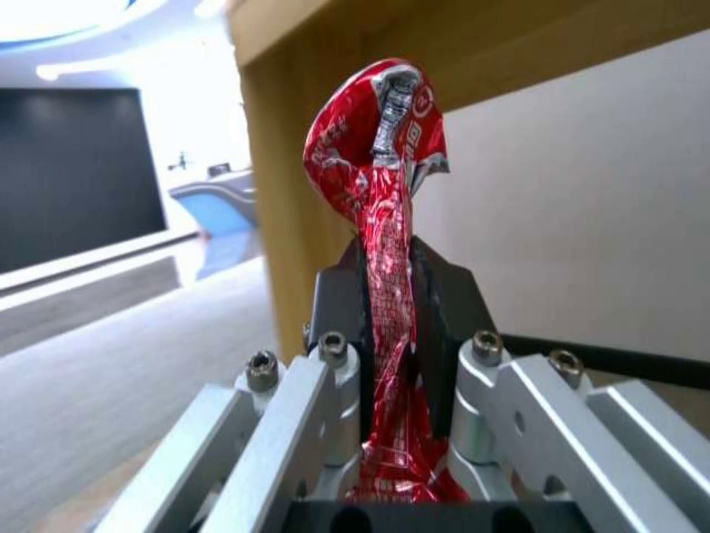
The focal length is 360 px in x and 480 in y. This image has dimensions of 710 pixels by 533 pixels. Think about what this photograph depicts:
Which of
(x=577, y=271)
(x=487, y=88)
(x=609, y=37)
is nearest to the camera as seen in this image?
(x=609, y=37)

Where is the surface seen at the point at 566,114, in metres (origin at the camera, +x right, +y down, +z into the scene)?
(0.523, -0.285, 0.895)

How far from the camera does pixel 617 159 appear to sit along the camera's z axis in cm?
84.4

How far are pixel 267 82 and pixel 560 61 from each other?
0.56 m

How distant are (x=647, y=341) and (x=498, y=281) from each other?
0.37m

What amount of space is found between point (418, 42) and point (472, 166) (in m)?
0.38

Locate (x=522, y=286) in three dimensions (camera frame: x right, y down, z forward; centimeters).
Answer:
(48.5, 4.5, 105.3)

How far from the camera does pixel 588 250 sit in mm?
921

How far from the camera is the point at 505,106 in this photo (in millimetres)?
982

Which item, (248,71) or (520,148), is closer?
(248,71)

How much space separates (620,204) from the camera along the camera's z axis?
0.86 m

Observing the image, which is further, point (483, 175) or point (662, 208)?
point (483, 175)

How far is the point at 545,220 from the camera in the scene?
3.204 ft

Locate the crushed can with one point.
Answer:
[381, 185]

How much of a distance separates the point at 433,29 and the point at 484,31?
0.11 meters

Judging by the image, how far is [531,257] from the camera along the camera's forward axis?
1019 mm

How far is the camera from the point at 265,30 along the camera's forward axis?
621 millimetres

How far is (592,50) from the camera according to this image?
2.020 feet
